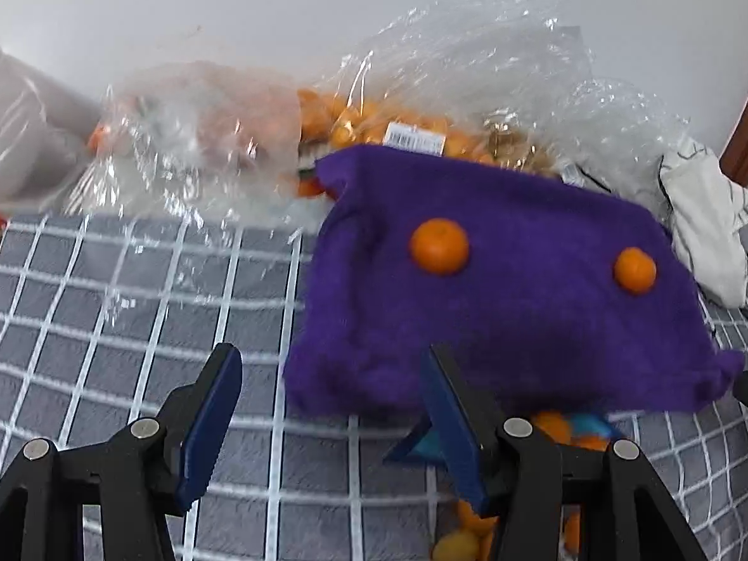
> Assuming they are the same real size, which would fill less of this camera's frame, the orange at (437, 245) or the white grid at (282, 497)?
the orange
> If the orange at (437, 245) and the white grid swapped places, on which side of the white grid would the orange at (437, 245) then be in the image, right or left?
left
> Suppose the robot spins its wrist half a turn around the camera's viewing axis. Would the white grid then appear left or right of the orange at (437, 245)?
right
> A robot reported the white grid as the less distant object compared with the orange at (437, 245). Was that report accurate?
yes
